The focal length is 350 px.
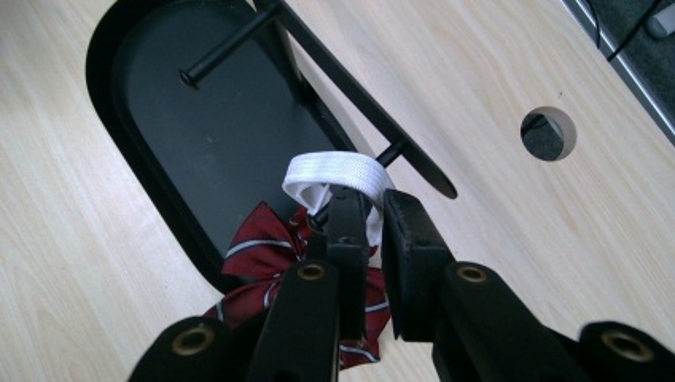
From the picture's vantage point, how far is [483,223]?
0.29 metres

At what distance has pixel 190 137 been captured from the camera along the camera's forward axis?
11.91 inches

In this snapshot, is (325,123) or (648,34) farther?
(648,34)

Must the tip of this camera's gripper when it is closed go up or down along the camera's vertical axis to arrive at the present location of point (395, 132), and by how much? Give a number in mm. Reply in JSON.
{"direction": "up", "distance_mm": 25}

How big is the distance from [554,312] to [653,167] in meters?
0.15

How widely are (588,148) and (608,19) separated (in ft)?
3.78

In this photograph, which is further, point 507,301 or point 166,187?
point 166,187

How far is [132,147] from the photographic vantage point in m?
0.30

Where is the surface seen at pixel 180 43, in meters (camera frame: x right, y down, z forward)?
(-0.142, -0.133, 0.312)

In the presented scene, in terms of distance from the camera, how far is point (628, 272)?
289mm

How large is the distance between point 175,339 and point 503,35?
35.4 centimetres

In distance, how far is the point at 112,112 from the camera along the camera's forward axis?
12.07 inches

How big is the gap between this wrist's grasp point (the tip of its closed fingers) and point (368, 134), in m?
0.20

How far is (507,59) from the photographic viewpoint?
310 millimetres

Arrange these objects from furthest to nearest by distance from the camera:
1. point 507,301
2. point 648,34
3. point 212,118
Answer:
1. point 648,34
2. point 212,118
3. point 507,301

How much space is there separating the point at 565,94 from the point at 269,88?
26.4 centimetres

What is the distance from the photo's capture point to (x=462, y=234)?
29.4 centimetres

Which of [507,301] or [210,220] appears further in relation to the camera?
[210,220]

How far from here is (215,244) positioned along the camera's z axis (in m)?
0.29

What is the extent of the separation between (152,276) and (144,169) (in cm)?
9.2

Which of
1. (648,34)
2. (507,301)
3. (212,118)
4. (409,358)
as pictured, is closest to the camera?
(507,301)

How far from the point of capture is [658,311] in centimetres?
28.6

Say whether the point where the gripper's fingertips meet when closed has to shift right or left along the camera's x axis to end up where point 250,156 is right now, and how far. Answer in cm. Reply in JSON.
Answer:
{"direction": "left", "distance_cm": 8.3}

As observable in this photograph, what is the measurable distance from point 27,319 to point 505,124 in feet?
1.45

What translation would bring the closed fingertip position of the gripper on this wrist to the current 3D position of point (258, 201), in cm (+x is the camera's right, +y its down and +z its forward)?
(-7.6, 0.3, 18.3)

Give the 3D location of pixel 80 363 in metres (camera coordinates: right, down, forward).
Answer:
(-0.213, 0.144, 0.285)

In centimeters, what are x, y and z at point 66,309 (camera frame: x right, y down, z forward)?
(-22.9, 10.0, 29.0)
